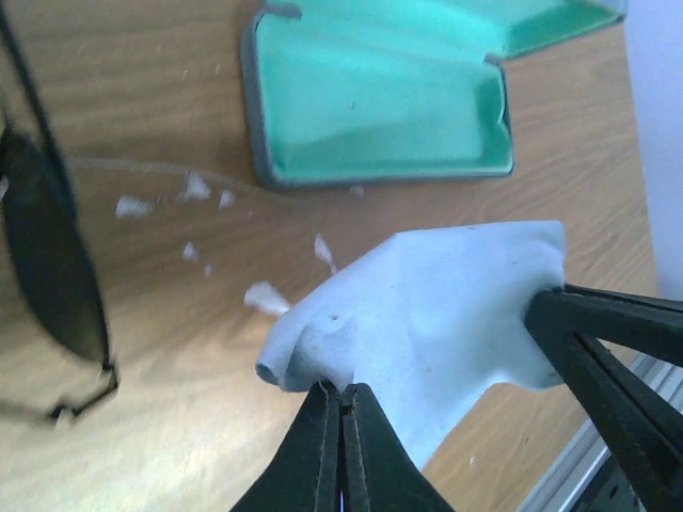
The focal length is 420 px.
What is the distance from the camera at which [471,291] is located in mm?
133

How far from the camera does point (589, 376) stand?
12.9 centimetres

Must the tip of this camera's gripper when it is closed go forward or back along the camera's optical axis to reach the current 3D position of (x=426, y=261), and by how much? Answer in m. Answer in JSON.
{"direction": "forward", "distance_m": 0.033}

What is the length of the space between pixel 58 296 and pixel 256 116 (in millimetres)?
92

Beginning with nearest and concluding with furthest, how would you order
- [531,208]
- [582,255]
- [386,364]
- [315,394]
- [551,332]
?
[315,394], [386,364], [551,332], [531,208], [582,255]

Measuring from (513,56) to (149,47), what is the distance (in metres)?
0.193

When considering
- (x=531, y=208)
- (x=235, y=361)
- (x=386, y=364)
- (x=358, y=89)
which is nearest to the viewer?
(x=386, y=364)

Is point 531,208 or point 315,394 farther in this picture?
point 531,208

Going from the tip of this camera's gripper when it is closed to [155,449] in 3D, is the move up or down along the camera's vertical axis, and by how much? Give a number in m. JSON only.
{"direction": "down", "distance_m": 0.034}

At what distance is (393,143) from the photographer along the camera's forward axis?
0.212 m

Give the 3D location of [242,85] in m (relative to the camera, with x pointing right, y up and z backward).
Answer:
(-0.039, 0.070, -0.167)

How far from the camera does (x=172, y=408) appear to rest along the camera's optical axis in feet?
0.498

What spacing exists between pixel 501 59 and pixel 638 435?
0.667 ft

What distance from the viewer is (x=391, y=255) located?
125 mm

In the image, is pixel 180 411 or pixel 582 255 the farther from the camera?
pixel 582 255

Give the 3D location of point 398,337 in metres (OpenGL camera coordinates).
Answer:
(0.016, -0.022, -0.118)

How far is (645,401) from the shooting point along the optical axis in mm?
130

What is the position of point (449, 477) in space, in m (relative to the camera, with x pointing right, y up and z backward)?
(0.064, -0.126, -0.242)

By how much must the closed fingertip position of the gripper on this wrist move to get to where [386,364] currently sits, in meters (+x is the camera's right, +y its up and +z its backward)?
(0.012, 0.006, -0.017)

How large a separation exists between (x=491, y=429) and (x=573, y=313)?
0.539ft

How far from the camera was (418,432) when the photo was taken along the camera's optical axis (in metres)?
0.124

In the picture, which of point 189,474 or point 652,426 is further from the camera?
point 189,474

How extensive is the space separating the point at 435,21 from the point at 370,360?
6.71 inches

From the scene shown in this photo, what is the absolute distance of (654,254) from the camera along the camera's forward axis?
44.2 centimetres

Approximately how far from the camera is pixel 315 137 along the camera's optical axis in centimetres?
18.6

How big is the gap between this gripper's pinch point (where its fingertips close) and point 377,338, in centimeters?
2.3

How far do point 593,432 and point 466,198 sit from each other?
250mm
